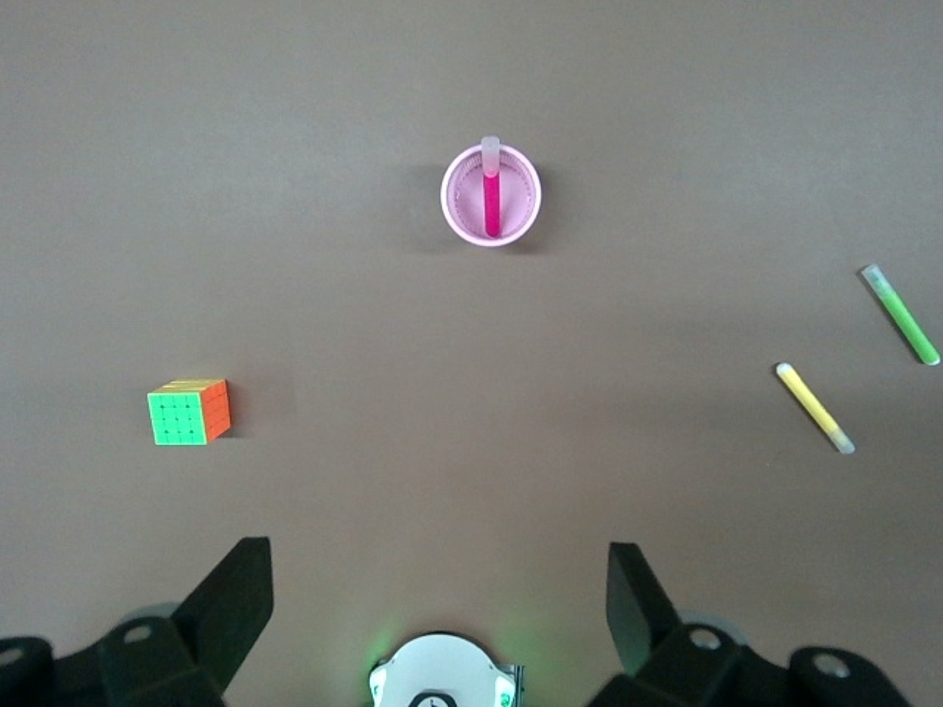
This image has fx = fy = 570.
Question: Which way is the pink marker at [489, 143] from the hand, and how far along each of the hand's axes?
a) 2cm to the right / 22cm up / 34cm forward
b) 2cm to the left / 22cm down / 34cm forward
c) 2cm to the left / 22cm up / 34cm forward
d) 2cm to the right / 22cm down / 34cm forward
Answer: a)

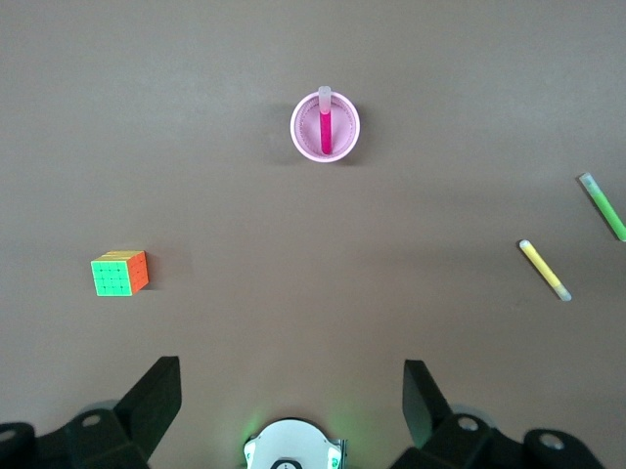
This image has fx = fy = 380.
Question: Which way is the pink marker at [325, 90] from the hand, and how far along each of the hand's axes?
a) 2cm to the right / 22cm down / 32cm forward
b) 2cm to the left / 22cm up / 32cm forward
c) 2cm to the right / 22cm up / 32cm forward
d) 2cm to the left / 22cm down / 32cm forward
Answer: c)

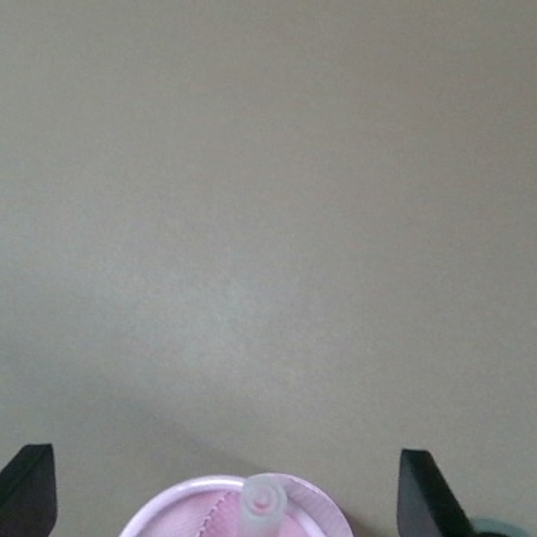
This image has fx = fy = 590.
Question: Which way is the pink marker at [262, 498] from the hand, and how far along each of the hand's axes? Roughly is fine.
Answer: 1cm to the right / 1cm down / 2cm forward.

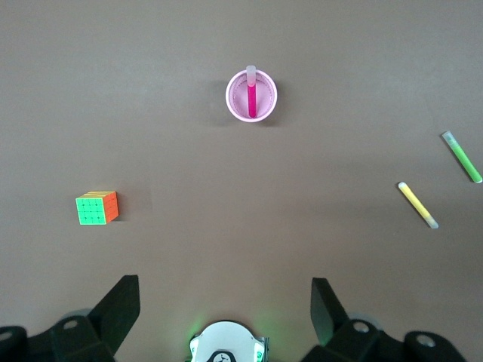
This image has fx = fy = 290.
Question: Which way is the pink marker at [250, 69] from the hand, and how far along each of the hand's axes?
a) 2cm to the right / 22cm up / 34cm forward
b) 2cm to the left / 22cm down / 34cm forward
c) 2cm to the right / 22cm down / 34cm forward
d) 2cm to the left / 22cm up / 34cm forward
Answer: a)

